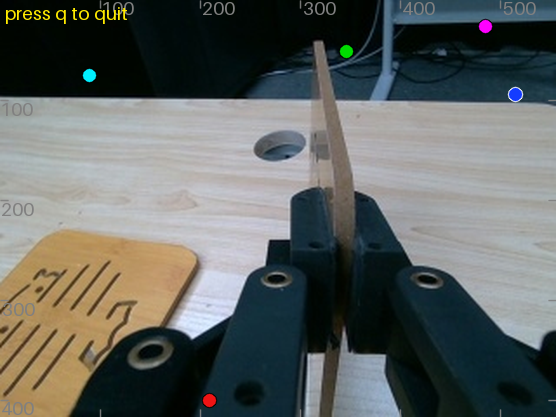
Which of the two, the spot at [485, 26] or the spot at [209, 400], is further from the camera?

The spot at [485, 26] is the more distant one.

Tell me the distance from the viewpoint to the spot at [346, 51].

Maybe 6.3 feet.

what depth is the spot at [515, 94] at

The spot at [515, 94] sits about 4.7 feet away.

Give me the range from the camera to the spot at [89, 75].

4.7 feet, roughly.

